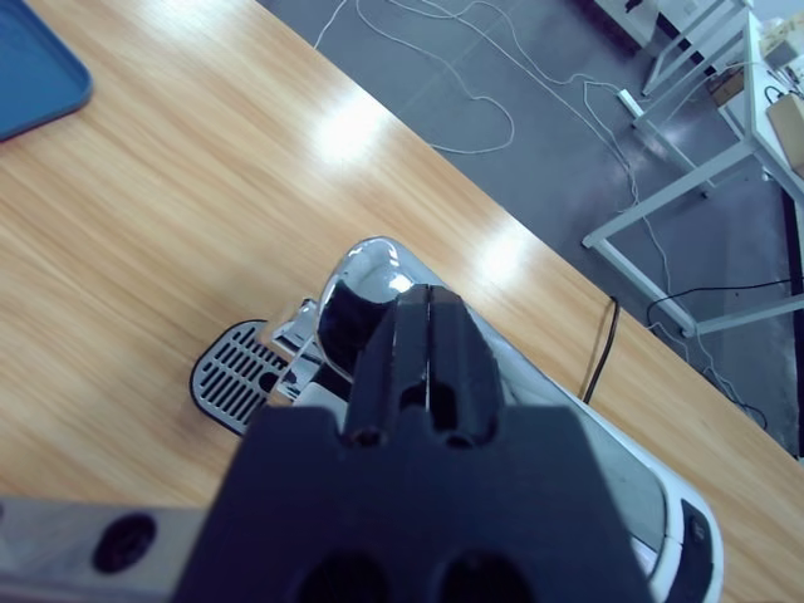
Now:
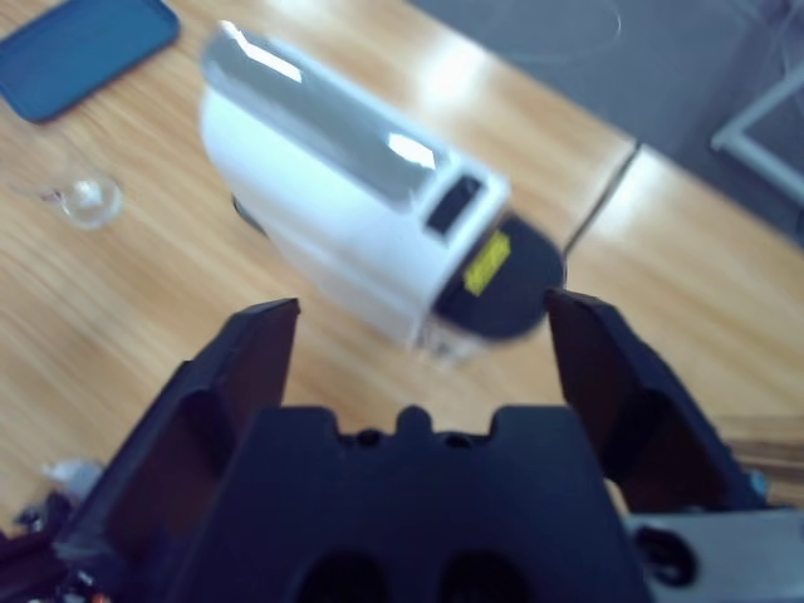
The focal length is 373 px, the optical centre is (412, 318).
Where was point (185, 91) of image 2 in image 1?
[92, 186]
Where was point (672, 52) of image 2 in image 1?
[552, 160]
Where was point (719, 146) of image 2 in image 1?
[590, 245]
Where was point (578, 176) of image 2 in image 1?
[573, 333]
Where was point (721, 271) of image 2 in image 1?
[688, 430]
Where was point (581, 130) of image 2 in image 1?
[568, 282]
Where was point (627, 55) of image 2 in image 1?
[519, 158]
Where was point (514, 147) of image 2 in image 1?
[516, 299]
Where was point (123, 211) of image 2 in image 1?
out of view
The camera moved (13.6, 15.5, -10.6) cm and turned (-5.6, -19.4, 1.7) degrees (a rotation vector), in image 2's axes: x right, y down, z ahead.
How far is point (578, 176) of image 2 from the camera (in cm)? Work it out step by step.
Match in image 1: (573, 333)
Lens distortion: small
Corrected for the turn = (573, 333) rotated by (5.6, 19.4, -1.7) degrees = (757, 287)
Parallax in x = 757 - 578 = 179 px
Pixels from centre = 757 - 412 = 345 px
Depth = (focal length * move right - pixels from centre * move ahead) / parallax = (373 * 13.6 - 345 * (-10.6)) / 179 = (5072.8 - (-3657)) / 179 = 8729.8 / 179 = 48.8 cm
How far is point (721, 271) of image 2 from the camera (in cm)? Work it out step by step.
Match in image 1: (688, 430)
Lens distortion: small
Corrected for the turn = (688, 430) rotated by (5.6, 19.4, -1.7) degrees = (952, 416)
Parallax in x = 952 - 721 = 231 px
Pixels from centre = 952 - 412 = 540 px
Depth = (focal length * move right - pixels from centre * move ahead) / parallax = (373 * 13.6 - 540 * (-10.6)) / 231 = (5072.8 - (-5724)) / 231 = 10796.8 / 231 = 46.7 cm
